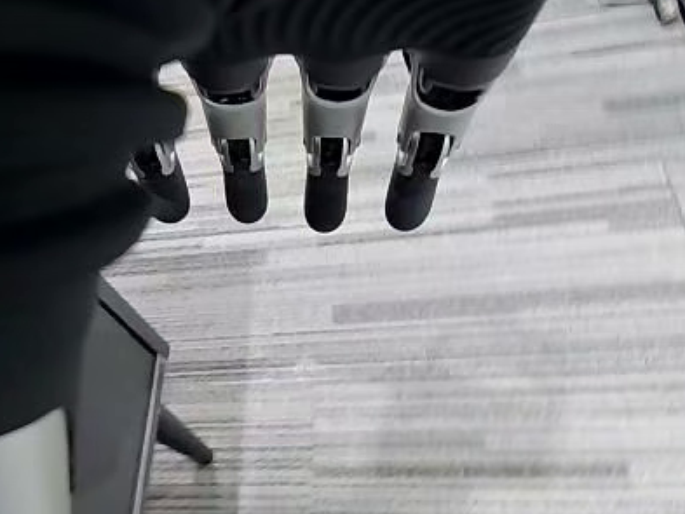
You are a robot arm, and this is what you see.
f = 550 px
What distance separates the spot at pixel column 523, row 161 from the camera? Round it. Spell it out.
eighty-four centimetres
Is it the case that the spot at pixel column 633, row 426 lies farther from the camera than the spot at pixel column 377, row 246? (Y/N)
N
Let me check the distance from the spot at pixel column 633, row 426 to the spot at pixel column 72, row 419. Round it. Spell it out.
sixty-six centimetres
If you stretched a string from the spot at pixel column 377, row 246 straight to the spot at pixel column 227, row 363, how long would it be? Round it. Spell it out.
twenty-six centimetres
